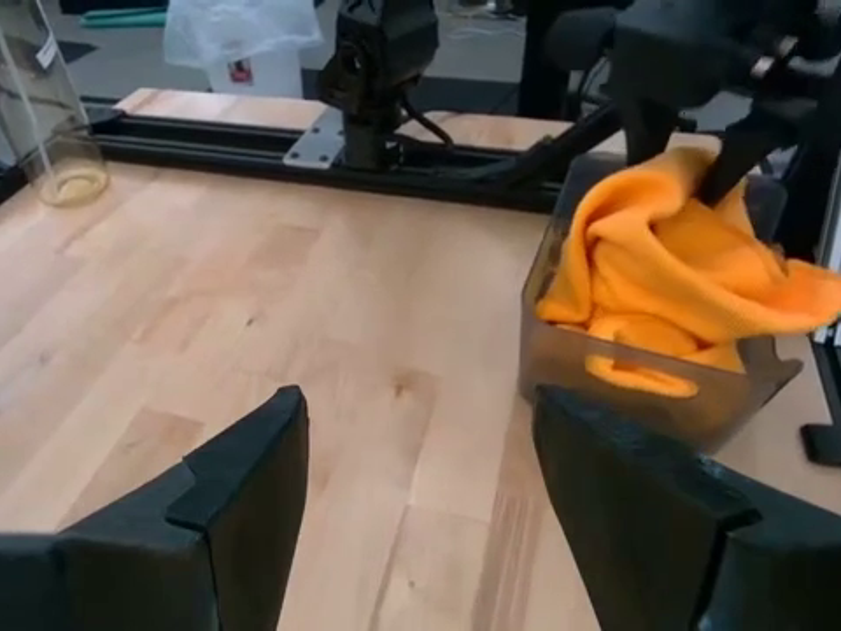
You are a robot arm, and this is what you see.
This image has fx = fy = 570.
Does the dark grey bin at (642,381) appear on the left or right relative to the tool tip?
I'd say right.

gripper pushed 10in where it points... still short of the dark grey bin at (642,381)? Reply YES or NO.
NO

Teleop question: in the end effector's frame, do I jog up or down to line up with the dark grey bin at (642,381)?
It's down.

